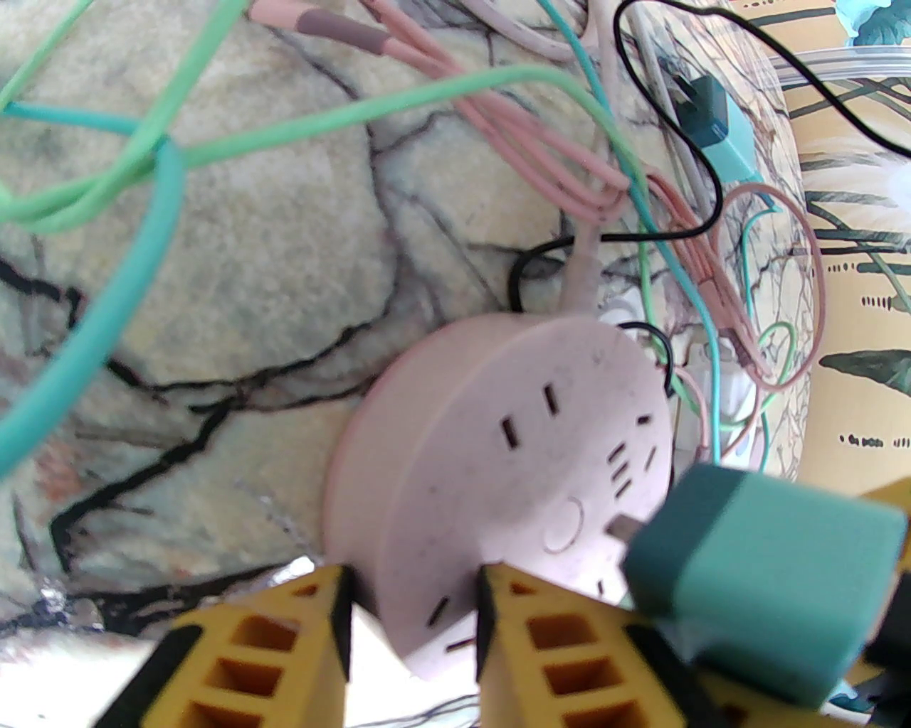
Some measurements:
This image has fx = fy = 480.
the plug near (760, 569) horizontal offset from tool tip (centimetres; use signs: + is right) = +4.9
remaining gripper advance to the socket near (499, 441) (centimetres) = 0.9
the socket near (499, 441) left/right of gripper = right
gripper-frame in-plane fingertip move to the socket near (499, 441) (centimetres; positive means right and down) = [+2.2, -2.7]
